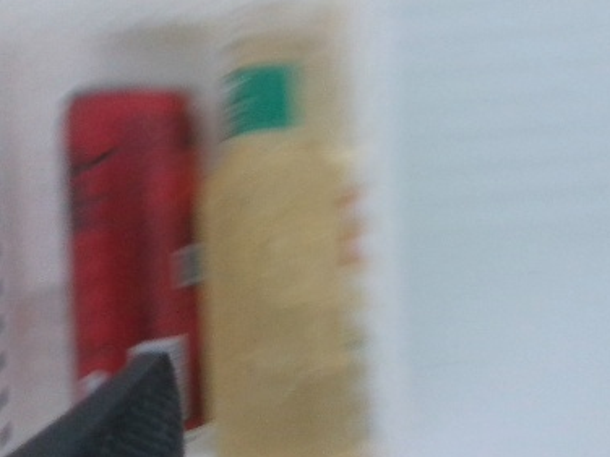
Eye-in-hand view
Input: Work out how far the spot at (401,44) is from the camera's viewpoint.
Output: 0.360 m
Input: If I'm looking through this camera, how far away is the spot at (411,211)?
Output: 0.353 m
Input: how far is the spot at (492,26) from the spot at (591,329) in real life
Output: 0.156 m
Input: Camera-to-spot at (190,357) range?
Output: 0.288 m
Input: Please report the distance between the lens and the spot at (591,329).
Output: 0.338 m
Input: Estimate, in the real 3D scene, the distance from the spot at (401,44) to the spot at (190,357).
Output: 0.182 m
